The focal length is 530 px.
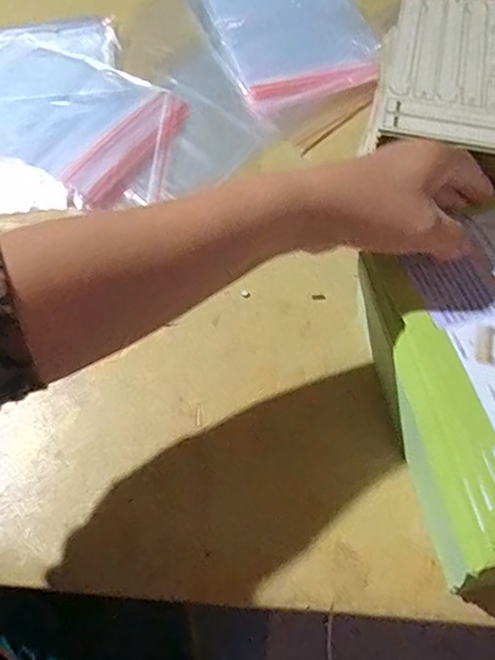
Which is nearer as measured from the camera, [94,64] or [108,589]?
[108,589]

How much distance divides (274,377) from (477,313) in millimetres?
159

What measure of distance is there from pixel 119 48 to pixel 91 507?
0.508m

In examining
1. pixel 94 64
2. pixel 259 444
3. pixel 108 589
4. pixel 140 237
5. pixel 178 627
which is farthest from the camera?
pixel 94 64

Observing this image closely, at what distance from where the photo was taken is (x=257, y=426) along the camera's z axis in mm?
399

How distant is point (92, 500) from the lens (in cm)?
38.0

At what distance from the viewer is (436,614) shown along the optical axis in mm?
329

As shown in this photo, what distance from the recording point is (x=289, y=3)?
0.636 m

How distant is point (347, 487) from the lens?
374 mm

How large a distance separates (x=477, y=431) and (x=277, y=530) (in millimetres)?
151

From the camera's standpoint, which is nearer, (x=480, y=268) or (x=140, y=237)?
(x=140, y=237)

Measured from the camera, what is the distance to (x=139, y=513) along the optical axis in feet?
1.225

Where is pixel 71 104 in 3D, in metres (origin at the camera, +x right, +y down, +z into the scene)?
(-0.181, -0.231, 0.556)

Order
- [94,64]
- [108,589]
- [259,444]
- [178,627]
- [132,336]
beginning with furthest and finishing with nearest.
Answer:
[94,64]
[178,627]
[259,444]
[108,589]
[132,336]

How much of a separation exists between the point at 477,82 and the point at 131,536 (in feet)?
1.385

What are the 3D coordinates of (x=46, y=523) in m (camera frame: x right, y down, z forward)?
(-0.139, 0.134, 0.374)

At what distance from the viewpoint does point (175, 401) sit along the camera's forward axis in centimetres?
41.0

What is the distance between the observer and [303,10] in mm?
632

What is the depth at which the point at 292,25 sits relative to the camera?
625 millimetres

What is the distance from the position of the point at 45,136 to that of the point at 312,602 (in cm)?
48.2

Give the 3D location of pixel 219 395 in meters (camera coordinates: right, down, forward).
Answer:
(-0.021, 0.051, 0.411)

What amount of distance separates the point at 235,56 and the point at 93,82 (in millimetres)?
159

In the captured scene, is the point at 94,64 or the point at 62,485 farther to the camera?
the point at 94,64
